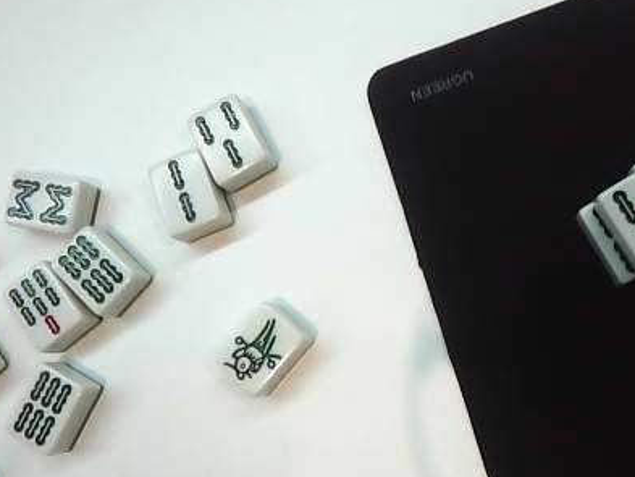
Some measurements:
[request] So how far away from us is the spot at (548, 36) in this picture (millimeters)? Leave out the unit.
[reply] 400
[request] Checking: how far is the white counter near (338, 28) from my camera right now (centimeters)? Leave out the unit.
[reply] 43.7
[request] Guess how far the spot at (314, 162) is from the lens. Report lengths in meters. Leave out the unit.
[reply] 0.428
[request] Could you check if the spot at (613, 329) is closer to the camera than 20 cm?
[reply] no
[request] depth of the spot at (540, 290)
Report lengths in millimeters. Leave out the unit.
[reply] 380
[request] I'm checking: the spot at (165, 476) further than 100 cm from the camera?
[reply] no
